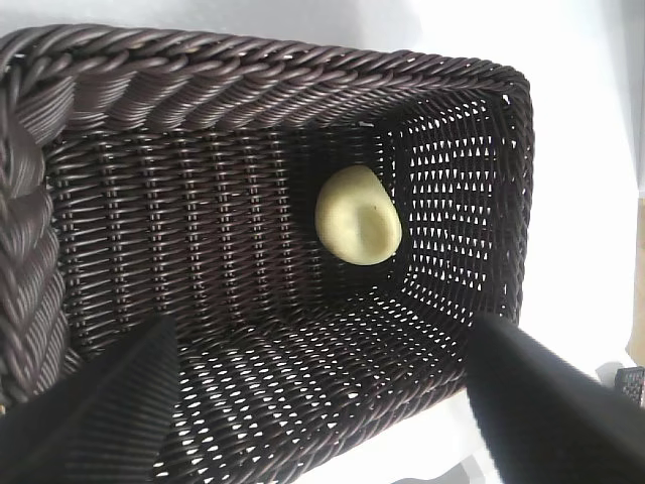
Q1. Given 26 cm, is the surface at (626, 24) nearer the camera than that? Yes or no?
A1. No

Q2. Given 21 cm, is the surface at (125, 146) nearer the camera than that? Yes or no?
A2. No

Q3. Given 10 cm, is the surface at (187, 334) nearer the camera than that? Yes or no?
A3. No

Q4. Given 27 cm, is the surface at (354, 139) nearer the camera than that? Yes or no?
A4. No

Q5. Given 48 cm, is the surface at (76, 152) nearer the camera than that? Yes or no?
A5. Yes

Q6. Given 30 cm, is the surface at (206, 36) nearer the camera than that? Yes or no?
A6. Yes

